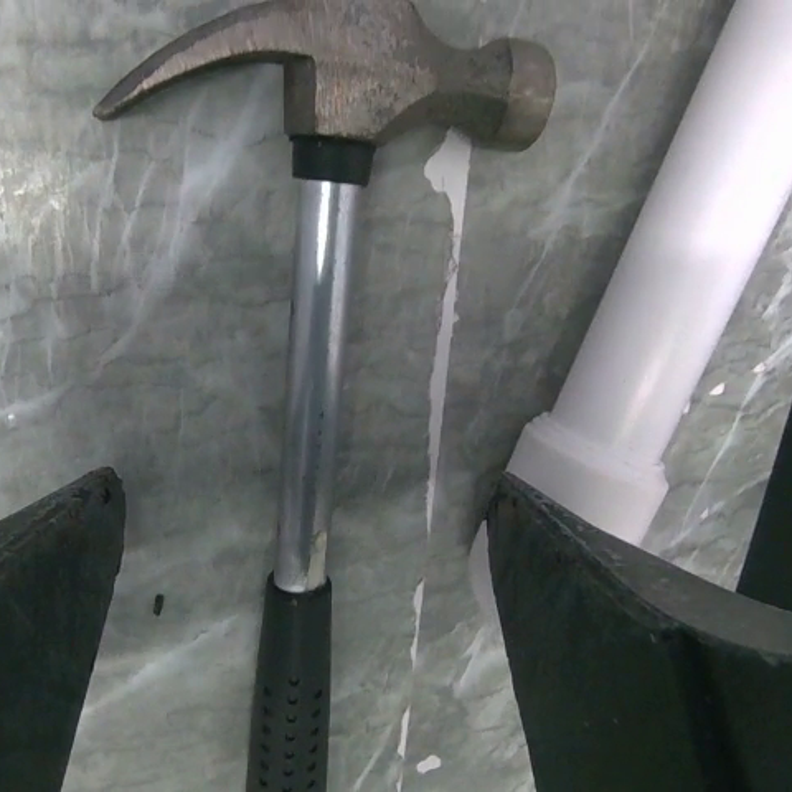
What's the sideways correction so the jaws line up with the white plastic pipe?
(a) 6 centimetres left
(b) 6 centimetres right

(b)

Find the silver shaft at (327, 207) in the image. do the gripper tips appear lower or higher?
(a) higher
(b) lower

(b)

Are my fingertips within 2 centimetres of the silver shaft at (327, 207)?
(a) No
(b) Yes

(a)

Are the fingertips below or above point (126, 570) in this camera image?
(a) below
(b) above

(b)

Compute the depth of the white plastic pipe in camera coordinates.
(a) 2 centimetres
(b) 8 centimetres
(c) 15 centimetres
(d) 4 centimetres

(c)

